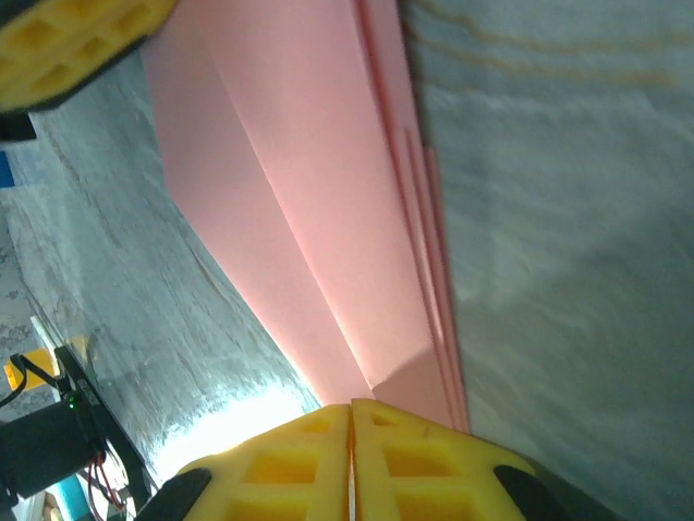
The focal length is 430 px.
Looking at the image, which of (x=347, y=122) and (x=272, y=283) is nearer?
(x=347, y=122)

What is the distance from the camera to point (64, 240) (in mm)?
287

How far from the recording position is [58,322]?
41.0 cm

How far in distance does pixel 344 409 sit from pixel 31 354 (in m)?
0.60

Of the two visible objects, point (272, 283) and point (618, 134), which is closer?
point (618, 134)

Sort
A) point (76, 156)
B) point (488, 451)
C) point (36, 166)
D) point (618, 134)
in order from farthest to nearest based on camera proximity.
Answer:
point (36, 166)
point (76, 156)
point (488, 451)
point (618, 134)

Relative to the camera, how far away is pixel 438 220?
6.7cm

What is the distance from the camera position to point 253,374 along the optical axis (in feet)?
0.42

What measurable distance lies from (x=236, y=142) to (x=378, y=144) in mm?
47

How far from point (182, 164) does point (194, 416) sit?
4.45 inches

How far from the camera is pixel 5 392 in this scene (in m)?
0.60

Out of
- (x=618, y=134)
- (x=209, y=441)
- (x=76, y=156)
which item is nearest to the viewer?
(x=618, y=134)

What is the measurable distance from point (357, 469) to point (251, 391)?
78 mm

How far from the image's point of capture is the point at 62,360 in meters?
0.41

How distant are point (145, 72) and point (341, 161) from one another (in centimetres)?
8.8

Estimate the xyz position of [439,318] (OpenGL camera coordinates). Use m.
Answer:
(0.016, -0.010, -0.072)

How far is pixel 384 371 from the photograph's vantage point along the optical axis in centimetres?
8.6

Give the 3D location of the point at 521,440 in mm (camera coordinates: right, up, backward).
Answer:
(28, -29, -67)

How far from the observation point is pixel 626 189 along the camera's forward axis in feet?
0.16

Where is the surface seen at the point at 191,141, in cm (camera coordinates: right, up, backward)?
(-4.4, 3.4, -12.0)

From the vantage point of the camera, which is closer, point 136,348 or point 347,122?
point 347,122

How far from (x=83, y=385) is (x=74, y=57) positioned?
1.193 feet

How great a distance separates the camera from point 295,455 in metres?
0.07
